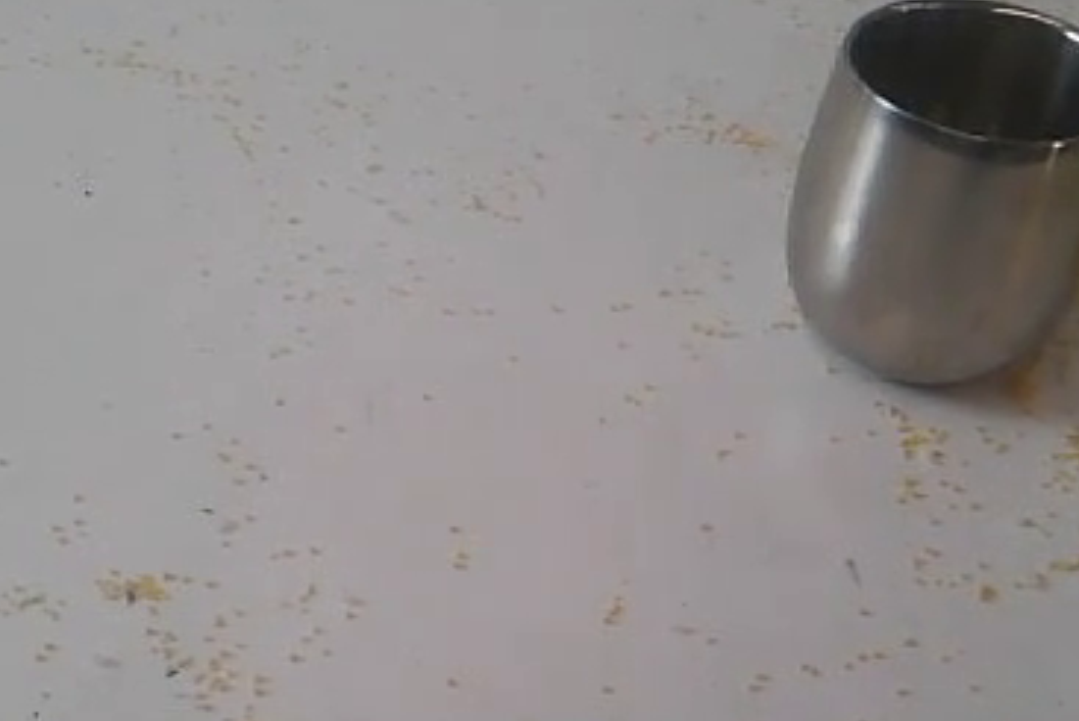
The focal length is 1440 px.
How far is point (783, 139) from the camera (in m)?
0.44
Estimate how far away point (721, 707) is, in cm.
28.3
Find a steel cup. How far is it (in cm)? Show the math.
Pixel: (956, 183)
Endpoints: (891, 381), (1015, 7)
Span in the image = √((1015 − 891)² + (381 − 7)²) = 394 px
Physical span ≈ 9.3 cm
Distance from the camera = focal length × physical span ÷ span in the image = 1440 × 9.3 ÷ 394 = 34.0 cm
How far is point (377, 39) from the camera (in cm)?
47.2
